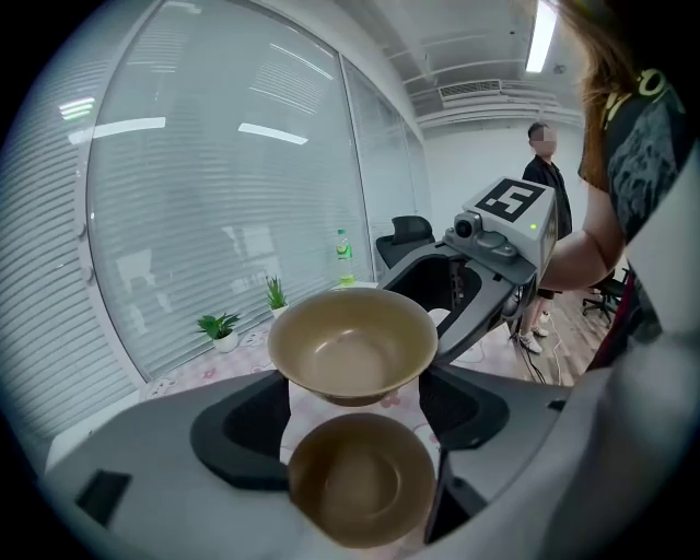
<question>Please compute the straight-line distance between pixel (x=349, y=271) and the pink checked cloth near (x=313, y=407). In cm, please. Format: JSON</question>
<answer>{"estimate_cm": 56}</answer>
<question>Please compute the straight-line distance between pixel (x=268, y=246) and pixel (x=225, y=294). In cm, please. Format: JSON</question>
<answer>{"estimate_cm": 20}</answer>
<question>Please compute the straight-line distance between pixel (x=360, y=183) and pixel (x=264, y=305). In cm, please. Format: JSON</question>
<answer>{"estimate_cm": 81}</answer>
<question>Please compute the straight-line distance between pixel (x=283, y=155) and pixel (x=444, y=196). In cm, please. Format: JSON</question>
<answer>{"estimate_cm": 277}</answer>
